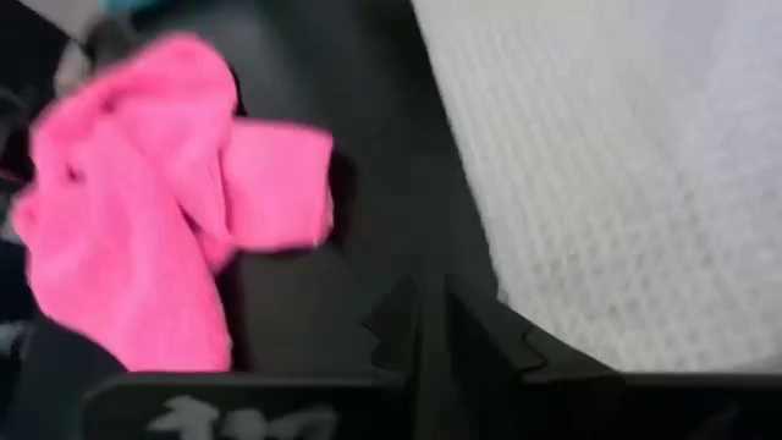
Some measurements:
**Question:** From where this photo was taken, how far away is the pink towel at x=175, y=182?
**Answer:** 22.3 cm

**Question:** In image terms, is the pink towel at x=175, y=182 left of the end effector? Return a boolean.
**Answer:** True

